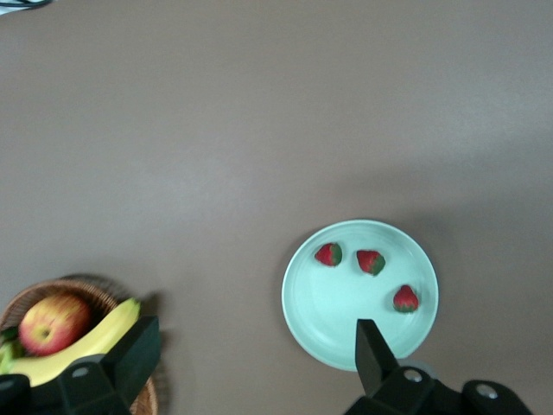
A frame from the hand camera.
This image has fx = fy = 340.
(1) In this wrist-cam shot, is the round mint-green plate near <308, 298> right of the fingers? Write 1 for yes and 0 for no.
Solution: 1
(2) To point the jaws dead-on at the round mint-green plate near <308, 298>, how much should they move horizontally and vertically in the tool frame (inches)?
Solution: 1.9 to the right and 3.2 down
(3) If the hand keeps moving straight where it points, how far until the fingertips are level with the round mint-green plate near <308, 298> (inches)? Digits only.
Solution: 11.1
